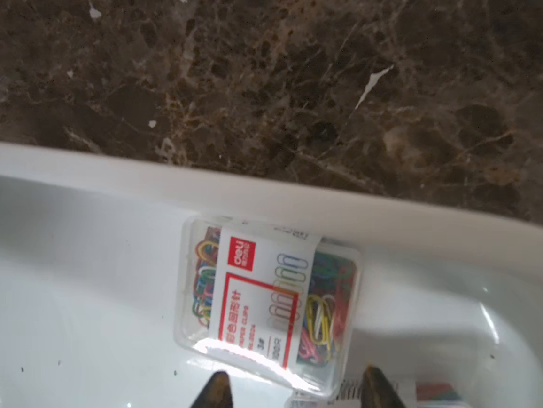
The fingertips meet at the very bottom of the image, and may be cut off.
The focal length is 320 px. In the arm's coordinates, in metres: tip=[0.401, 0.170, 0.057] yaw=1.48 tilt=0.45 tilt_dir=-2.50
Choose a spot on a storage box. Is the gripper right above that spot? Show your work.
Storage box: at (286, 193)
Going straight down, the gripper lands at: (312, 358)
Offset right in the image ≈ 0.007 m (as if seen from straight overhead; perspective puts the point's pixel left of the landing spot)
Offset up in the image ≈ 0.058 m
Image right, in the arm's axes = (cos(yaw), sin(yaw)) = (cos(1.48), sin(1.48)) = (0.091, 0.996)
Image up, in the arm's axes = (-sin(yaw), cos(yaw)) = (-0.996, 0.091)
Move = offset right × image right + offset up × image up = 0.007 × (0.091, 0.996) + 0.058 × (-0.996, 0.091) = (-0.057, 0.012) m
New position = tip + move = (0.401, 0.170) + (-0.057, 0.012) = (0.344, 0.182) m
Length of the move = √((-0.057)² + 0.012²) = 0.058 m
Lined up (within 0.02 m)? 0.058 ≥ 0.02, so no
